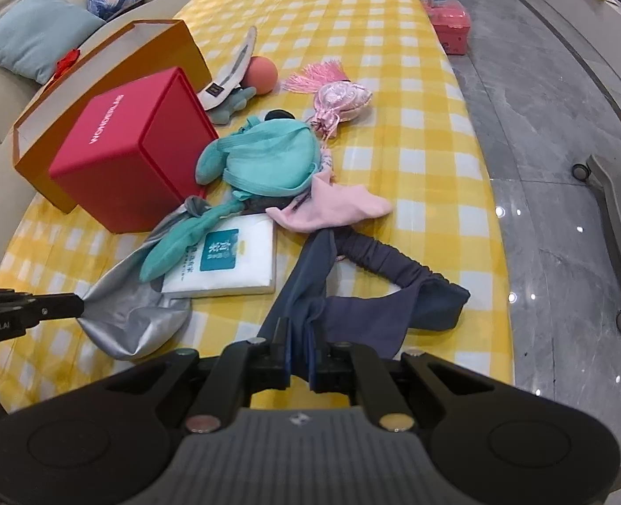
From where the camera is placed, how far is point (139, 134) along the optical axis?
0.216 meters

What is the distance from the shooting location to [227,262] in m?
0.264

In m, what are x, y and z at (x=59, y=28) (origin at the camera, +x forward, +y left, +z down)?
(0.747, 0.935, -0.844)

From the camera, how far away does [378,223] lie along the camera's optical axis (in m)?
0.274

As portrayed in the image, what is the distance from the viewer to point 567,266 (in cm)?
59.5

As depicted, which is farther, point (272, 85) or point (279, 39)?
point (279, 39)

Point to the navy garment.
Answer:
(350, 306)

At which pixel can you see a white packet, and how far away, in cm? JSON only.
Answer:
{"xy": [231, 261], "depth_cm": 26.4}

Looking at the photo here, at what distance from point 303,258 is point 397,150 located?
147 mm

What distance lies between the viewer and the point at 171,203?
27.6 centimetres

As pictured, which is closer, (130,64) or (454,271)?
(454,271)

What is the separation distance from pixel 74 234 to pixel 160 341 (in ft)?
0.773

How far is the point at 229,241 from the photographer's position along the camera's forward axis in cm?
27.3

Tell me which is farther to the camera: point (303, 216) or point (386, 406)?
point (303, 216)

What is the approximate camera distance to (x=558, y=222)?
0.645 metres

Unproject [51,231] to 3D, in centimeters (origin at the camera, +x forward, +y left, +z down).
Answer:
(36.6, 36.8, -3.0)

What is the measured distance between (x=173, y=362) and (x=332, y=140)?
29.3cm

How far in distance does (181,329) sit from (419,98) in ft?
1.130

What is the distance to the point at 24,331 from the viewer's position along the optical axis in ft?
0.509

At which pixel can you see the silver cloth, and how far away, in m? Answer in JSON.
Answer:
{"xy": [130, 323], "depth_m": 0.244}
